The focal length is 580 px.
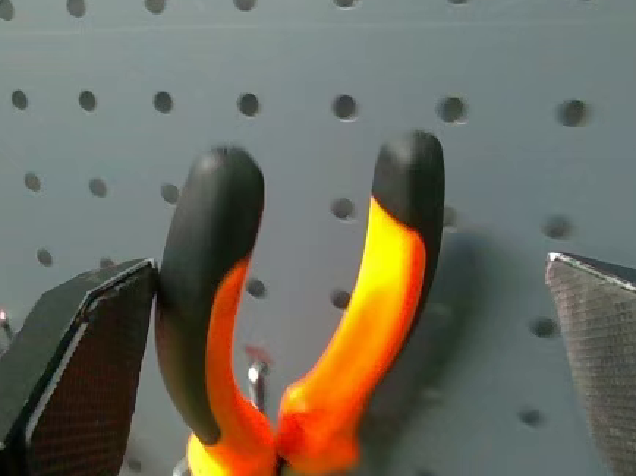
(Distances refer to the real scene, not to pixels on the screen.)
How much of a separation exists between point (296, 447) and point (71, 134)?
10.3 cm

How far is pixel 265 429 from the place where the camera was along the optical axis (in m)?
0.12

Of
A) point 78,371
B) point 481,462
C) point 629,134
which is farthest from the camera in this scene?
point 481,462

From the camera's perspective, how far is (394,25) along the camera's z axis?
124mm

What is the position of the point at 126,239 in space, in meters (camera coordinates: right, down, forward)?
(-0.053, 0.000, 0.159)

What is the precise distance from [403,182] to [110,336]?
0.190ft

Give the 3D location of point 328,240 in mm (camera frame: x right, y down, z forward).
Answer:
(3, 1, 141)

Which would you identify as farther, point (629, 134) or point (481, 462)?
point (481, 462)

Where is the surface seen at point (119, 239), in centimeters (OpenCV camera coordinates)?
(-5.5, 0.0, 16.0)

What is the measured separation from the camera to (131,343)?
85mm

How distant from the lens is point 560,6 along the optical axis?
114mm

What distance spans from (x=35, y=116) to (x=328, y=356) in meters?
0.11

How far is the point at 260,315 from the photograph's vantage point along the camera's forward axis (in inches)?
6.00

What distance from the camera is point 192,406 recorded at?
4.10 inches

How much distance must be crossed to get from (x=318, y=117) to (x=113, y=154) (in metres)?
0.06

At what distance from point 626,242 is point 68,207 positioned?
5.64 inches

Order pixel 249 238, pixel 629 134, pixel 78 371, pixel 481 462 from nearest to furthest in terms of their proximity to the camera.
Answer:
pixel 78 371 < pixel 249 238 < pixel 629 134 < pixel 481 462

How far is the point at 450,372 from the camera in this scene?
0.467 feet

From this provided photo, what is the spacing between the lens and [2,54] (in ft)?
0.51

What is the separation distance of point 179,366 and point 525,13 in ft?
0.31

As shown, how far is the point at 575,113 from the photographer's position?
118 mm

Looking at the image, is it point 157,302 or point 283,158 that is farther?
point 283,158

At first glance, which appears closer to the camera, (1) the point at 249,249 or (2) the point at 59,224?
(1) the point at 249,249
